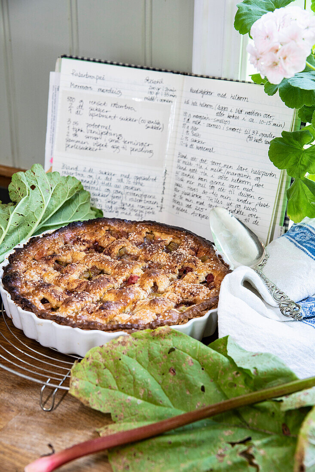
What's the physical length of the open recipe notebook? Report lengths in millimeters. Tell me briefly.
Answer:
Roughly 329 millimetres.
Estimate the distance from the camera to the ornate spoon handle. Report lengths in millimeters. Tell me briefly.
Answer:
Depth: 743 millimetres.
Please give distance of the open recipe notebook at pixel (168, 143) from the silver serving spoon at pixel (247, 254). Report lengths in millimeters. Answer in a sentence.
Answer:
I'd say 204 millimetres.
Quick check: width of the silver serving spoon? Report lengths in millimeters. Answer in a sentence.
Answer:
I'd put it at 48 millimetres.
